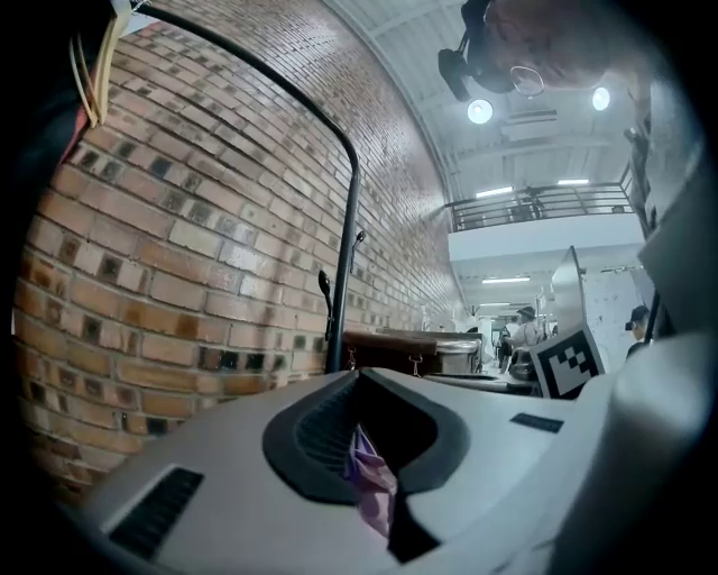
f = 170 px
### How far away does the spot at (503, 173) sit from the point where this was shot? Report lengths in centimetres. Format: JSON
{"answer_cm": 348.6}

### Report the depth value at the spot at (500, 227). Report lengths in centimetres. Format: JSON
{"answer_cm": 282.7}

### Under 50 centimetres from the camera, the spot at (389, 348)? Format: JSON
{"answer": true}

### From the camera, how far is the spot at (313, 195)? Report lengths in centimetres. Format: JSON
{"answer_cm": 55.9}

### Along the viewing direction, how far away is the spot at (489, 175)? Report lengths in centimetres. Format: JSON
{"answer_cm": 372.2}

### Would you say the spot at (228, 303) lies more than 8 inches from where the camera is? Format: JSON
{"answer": true}

